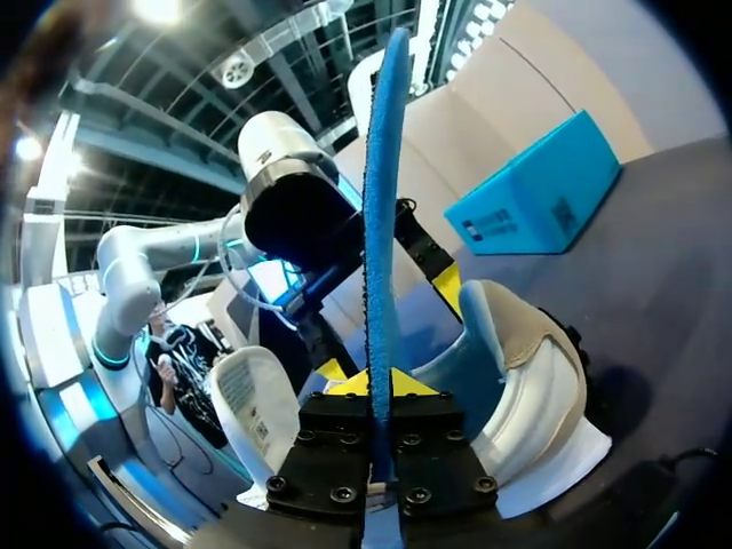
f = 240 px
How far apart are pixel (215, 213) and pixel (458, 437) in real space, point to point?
6.76 m
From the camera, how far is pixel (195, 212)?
4.38 m
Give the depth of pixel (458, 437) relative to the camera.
0.07 m
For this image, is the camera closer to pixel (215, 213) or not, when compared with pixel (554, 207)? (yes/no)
no
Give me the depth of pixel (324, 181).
0.14 m
